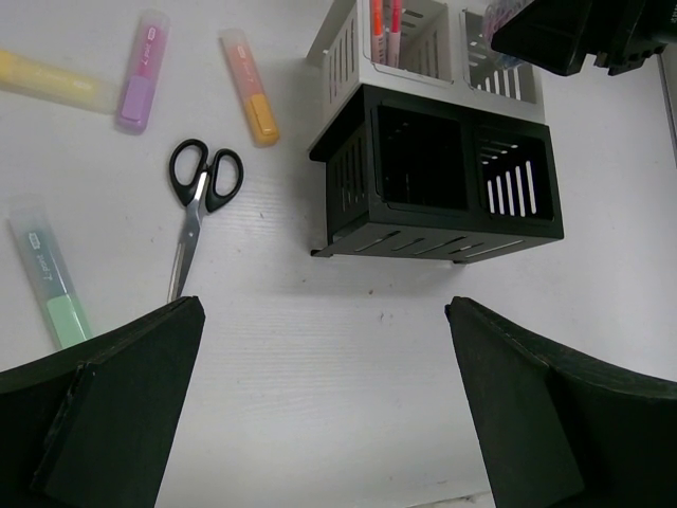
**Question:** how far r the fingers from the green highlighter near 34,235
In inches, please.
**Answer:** The distance separating the green highlighter near 34,235 from the fingertips is 10.8 in.

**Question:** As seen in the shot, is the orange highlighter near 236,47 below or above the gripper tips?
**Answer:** The orange highlighter near 236,47 appears above the gripper tips in the shot.

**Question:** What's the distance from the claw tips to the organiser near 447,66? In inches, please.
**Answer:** The straight-line distance between the gripper tips and the organiser near 447,66 is 10.9 in.

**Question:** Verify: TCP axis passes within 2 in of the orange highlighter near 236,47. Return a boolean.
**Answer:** False

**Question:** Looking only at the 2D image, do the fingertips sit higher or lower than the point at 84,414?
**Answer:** In the 2D image, the fingertips appear higher than the point at 84,414.

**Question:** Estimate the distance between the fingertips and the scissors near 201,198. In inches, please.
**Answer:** The scissors near 201,198 lie roughly 10.1 in from the fingertips.

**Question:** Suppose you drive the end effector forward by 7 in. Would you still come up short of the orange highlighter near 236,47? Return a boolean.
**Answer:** True

